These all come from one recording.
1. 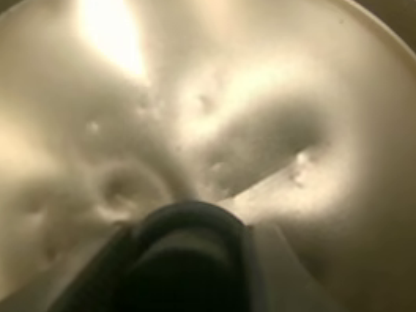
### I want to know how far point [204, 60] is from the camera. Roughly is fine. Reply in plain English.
The depth of point [204, 60] is 15 centimetres.

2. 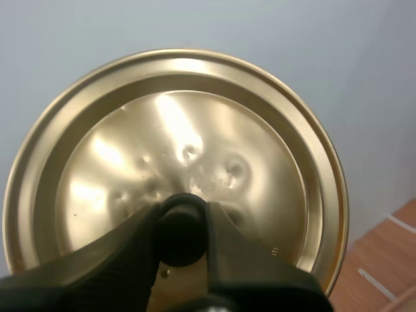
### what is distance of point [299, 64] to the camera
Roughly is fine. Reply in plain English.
Seen from the camera, point [299, 64] lies at a depth of 40 centimetres.

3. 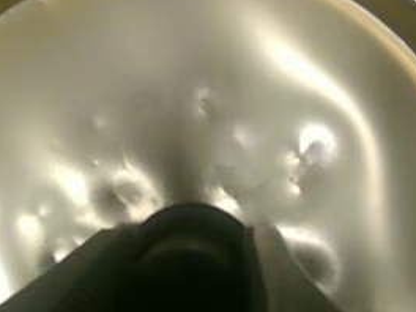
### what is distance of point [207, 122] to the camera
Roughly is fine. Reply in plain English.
From the lens, point [207, 122] is about 15 centimetres away.

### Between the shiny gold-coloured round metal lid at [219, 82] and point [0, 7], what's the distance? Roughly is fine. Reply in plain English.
Straight-line distance, the shiny gold-coloured round metal lid at [219, 82] to point [0, 7]: 6 centimetres.

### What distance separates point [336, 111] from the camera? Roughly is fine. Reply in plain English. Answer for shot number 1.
The depth of point [336, 111] is 15 centimetres.

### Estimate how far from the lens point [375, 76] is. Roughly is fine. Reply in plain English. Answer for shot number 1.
The distance from the camera to point [375, 76] comes out to 15 centimetres.

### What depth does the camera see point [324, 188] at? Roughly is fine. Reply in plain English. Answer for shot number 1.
In camera coordinates, point [324, 188] has a depth of 15 centimetres.

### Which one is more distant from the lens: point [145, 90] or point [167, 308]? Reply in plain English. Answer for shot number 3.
Between point [145, 90] and point [167, 308], the more distant from the lens is point [145, 90].

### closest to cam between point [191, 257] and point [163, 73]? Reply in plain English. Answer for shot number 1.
Looking at point [191, 257] and point [163, 73], what sits nearer the lens is point [191, 257].

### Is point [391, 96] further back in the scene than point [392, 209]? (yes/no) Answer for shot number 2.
no

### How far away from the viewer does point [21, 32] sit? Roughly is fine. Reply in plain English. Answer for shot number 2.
The z-distance from the camera to point [21, 32] is 27 centimetres.

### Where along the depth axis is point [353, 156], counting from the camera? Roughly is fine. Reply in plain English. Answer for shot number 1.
The camera depth at point [353, 156] is 15 centimetres.

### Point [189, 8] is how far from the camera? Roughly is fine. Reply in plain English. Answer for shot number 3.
The distance between the lens and point [189, 8] is 15 centimetres.

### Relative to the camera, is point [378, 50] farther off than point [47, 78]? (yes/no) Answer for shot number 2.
yes

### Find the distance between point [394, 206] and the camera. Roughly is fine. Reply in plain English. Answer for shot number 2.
The distance from the camera to point [394, 206] is 64 centimetres.

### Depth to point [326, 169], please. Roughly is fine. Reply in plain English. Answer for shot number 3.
The z-distance from the camera to point [326, 169] is 15 centimetres.

